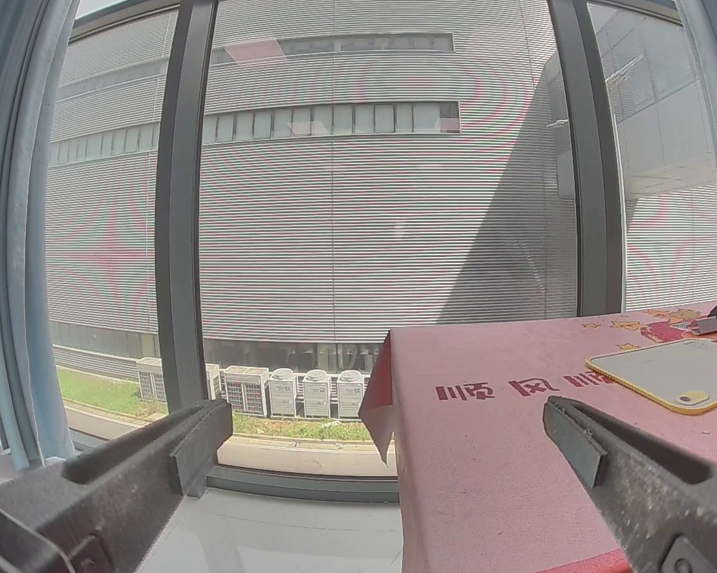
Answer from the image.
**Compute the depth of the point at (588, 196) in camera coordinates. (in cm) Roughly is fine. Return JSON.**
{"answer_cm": 91}

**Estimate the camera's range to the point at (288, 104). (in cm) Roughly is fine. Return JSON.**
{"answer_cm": 100}

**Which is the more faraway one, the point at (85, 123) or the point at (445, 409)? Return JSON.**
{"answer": "point at (85, 123)"}

